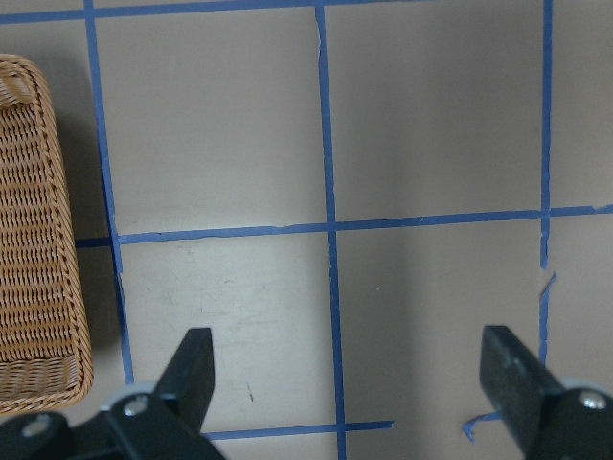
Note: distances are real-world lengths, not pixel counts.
Report the point-to-point distance between pixel (51, 380) and pixel (415, 425). A rough figure will do. Tell me briefly.
=> Roughly 40 centimetres.
Camera distance of pixel (367, 296)? A rough figure will do. Answer in a sentence.
=> I'd say 51 centimetres.
distance camera pixel (328, 315)
A rough figure will do. Tell me briefly.
=> 51 centimetres, roughly.
Range to pixel (51, 380)? A rough figure will do. Answer in a sentence.
=> It's 46 centimetres away.
What depth would a depth sensor at the camera report for pixel (433, 285)? A rough figure will do. Answer in a sentence.
=> It's about 51 centimetres away.
Distance from pixel (88, 200) to pixel (37, 396)? A rough figure will do. Tell me briefly.
=> Roughly 20 centimetres in a straight line.
Which object has the greater depth, pixel (415, 425) or pixel (37, 396)? Answer in a sentence.
=> The farther one is pixel (415, 425).
Checking: how far is pixel (88, 200) from my camera right now? A rough figure will do. Answer in a sentence.
=> It's 48 centimetres away.
